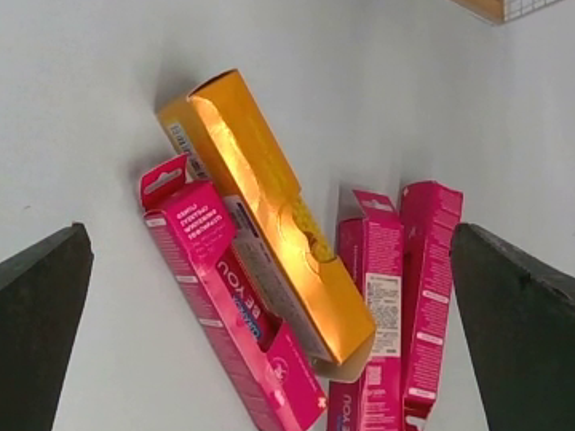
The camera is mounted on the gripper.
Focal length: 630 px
L/R of the pink carton at [190, 224] w.r.t. gripper - Left.
sideways move to the box at [214, 125] - 3.2 centimetres left.
gripper approach distance the box at [214, 125] - 15.9 centimetres.
